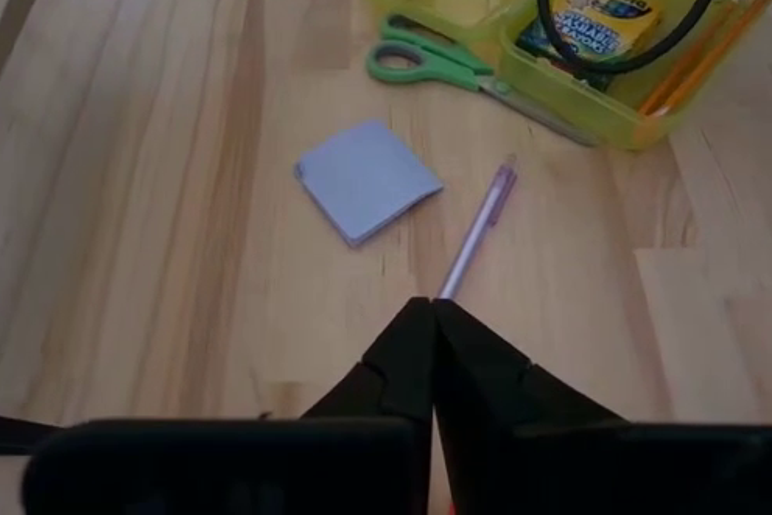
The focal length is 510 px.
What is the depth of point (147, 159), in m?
0.360
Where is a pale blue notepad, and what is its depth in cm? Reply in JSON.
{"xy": [364, 178], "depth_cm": 33.8}
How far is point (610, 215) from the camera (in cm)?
32.9
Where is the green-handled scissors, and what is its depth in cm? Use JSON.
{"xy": [444, 63], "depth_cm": 38.8}
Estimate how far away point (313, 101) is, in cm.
38.0
